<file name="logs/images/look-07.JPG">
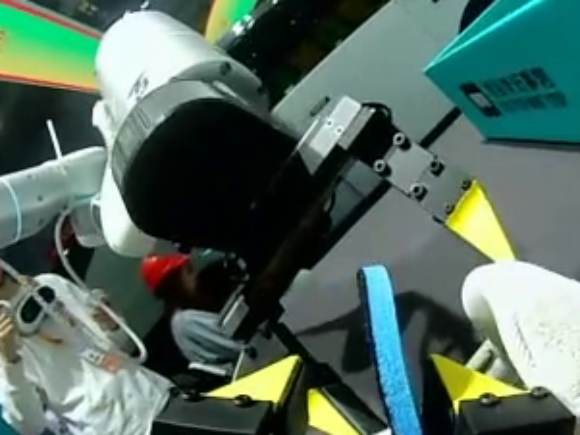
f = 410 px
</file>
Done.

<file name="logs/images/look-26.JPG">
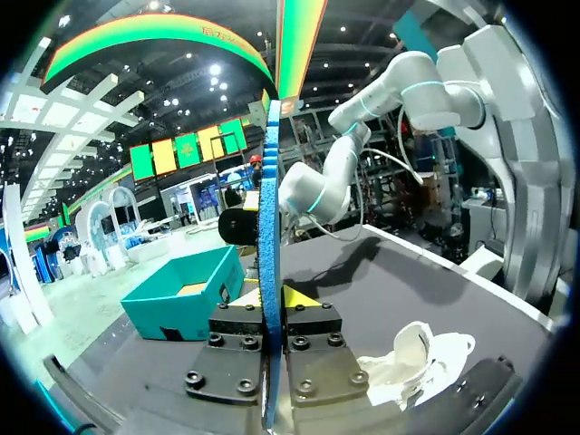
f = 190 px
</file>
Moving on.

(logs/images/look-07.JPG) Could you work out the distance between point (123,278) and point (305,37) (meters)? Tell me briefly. ~1.98 metres
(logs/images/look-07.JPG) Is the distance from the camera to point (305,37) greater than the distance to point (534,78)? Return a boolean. True
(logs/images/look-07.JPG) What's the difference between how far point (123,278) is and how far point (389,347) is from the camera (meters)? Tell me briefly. 2.53 metres.
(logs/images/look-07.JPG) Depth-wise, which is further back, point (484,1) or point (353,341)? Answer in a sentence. Point (484,1) is more distant.
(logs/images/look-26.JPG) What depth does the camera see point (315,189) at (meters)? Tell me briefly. Estimated at 0.45 metres.
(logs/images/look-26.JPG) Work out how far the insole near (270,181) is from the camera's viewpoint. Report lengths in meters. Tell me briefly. Estimated at 0.08 metres.
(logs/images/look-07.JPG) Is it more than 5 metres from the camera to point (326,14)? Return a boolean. False
